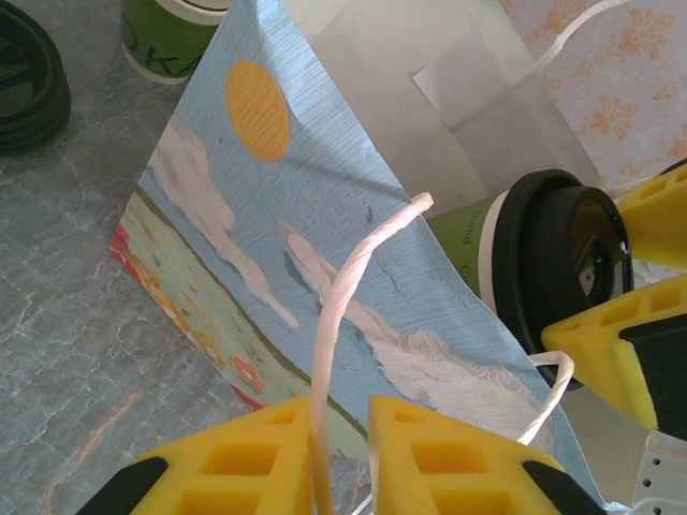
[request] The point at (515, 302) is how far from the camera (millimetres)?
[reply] approximately 150 mm
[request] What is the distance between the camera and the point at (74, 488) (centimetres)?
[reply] approximately 27.1 cm
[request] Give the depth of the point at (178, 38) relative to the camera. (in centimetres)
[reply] approximately 31.1 cm
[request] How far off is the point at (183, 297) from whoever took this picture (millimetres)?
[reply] approximately 274 mm
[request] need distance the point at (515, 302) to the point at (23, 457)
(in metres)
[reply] approximately 0.302 m
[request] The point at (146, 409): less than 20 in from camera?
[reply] yes
